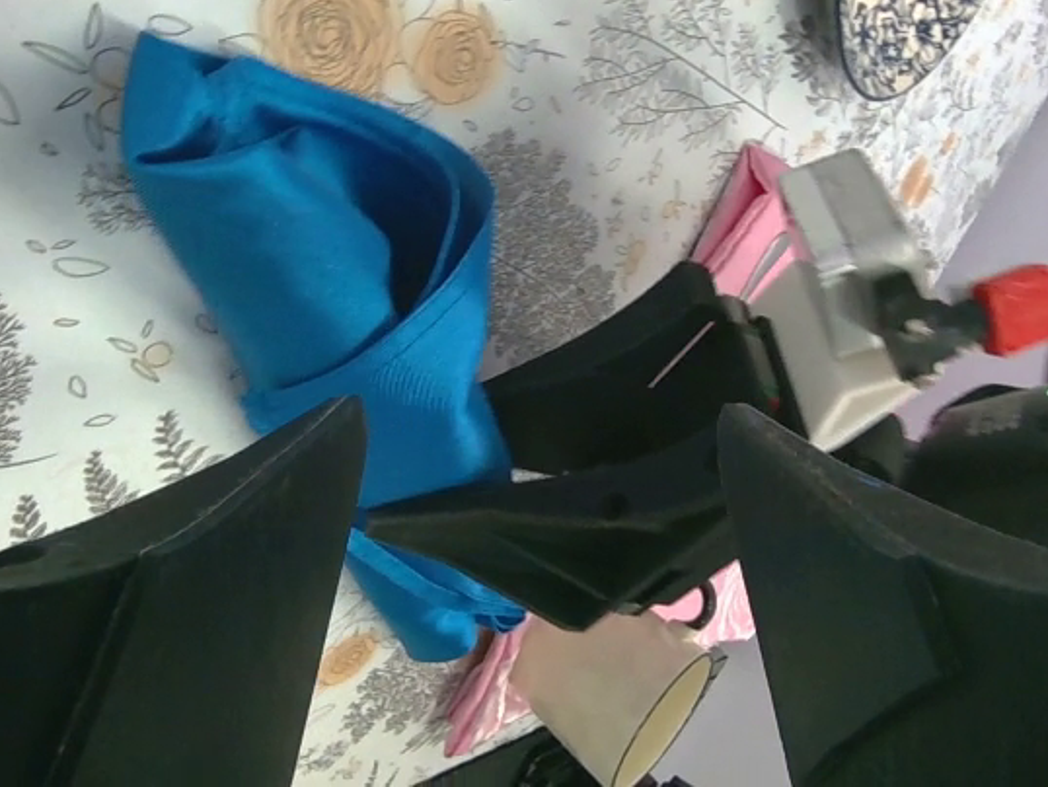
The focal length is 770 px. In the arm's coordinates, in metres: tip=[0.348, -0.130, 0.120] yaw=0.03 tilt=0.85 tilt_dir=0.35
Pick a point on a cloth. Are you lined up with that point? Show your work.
Cloth: at (324, 223)
Where the gripper would land if lowered straight down: (359, 302)
Error right in the picture ≈ -0.002 m
Error up in the picture ≈ 0.021 m
Picture right, in the arm's axes = (cos(yaw), sin(yaw)) = (cos(0.03), sin(0.03)) = (1.000, 0.030)
Picture up, in the arm's axes = (-sin(yaw), cos(yaw)) = (-0.030, 1.000)
Move = error right · picture right + error up · picture up = -0.002 · (1.000, 0.030) + 0.021 · (-0.030, 1.000) = (-0.003, 0.021) m
Target = tip + move = (0.348, -0.130) + (-0.003, 0.021) = (0.345, -0.109) m
Distance to move = √((-0.003)² + 0.021²) = 0.021 m
Lined up (within 0.02 m)? 0.021 ≥ 0.02, so no
